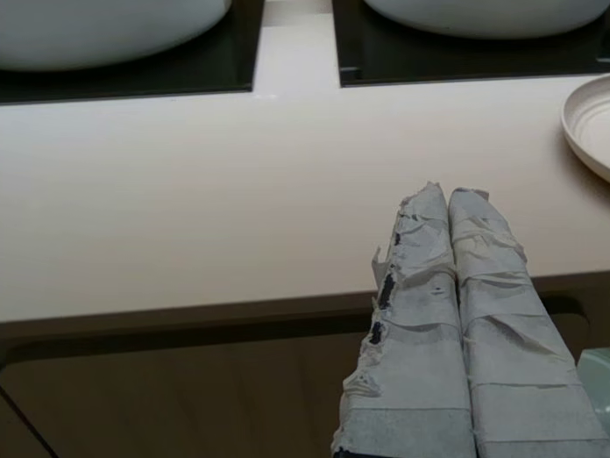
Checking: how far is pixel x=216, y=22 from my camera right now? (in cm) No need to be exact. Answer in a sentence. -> Pixel x=216, y=22 lies at roughly 69 centimeters from the camera.
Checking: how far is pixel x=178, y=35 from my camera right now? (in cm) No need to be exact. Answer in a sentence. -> Pixel x=178, y=35 lies at roughly 65 centimeters from the camera.
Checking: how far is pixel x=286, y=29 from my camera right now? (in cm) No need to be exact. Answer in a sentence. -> Pixel x=286, y=29 lies at roughly 69 centimeters from the camera.
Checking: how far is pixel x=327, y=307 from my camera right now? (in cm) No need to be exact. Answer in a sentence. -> Pixel x=327, y=307 lies at roughly 36 centimeters from the camera.
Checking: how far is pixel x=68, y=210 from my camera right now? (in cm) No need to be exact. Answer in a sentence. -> Pixel x=68, y=210 lies at roughly 46 centimeters from the camera.
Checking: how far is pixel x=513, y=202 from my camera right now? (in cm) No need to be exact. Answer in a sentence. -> Pixel x=513, y=202 lies at roughly 41 centimeters from the camera.
